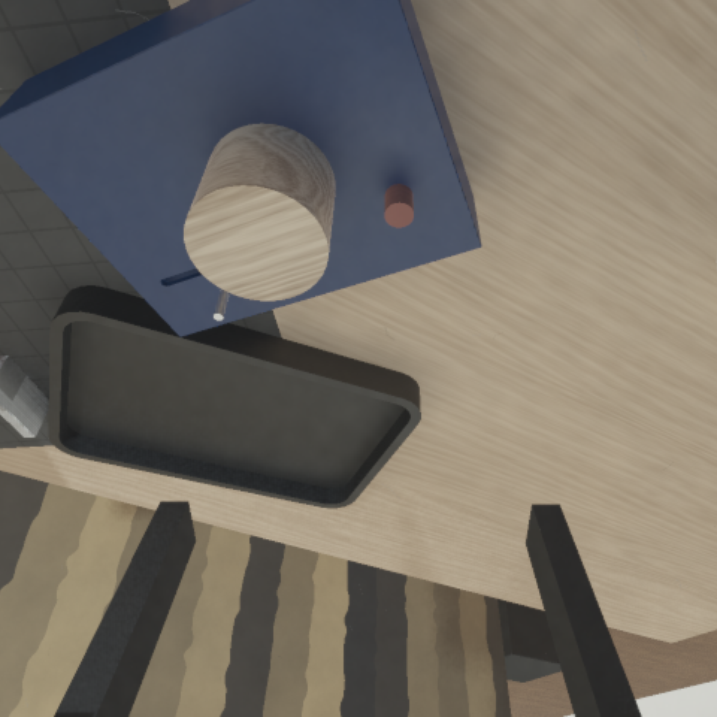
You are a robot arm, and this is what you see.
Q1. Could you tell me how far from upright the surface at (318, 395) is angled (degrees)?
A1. approx. 90 degrees

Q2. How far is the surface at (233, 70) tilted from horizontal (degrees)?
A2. approx. 0 degrees

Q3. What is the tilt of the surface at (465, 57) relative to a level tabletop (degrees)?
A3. approx. 0 degrees

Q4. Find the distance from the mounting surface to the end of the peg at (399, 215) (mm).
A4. approx. 13 mm

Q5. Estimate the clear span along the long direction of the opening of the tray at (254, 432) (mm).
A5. approx. 212 mm

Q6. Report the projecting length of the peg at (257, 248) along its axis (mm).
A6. approx. 41 mm

